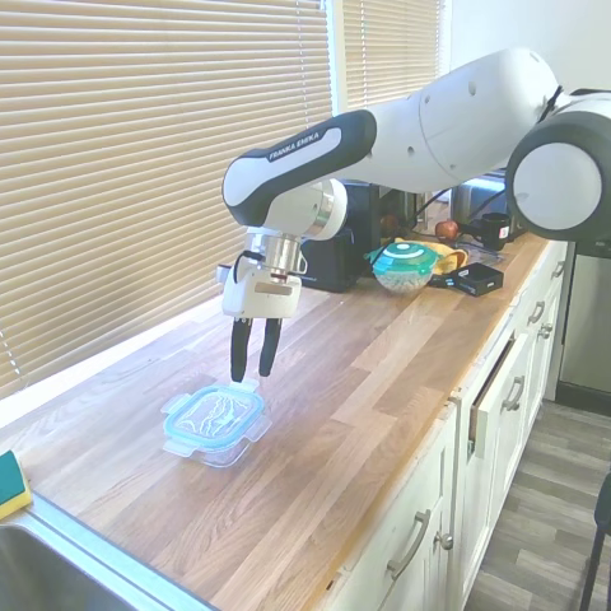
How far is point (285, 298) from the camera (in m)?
0.843
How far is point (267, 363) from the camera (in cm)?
84.8
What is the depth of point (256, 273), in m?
0.734
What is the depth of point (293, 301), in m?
0.873
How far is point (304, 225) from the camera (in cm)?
69.5
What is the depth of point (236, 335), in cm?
75.6
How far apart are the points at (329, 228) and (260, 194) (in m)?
0.127
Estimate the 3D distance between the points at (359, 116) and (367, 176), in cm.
6.3
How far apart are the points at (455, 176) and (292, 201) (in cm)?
22.6
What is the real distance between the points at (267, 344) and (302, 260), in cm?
15.3
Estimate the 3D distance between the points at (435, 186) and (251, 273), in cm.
29.8
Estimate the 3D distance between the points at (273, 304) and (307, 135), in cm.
30.4
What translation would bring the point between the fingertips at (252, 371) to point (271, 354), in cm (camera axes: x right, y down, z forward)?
2.6, -2.3, 3.4
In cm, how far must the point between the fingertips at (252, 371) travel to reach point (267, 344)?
5.8
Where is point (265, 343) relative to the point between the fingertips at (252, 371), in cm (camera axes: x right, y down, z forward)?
1.4, -4.2, 3.8
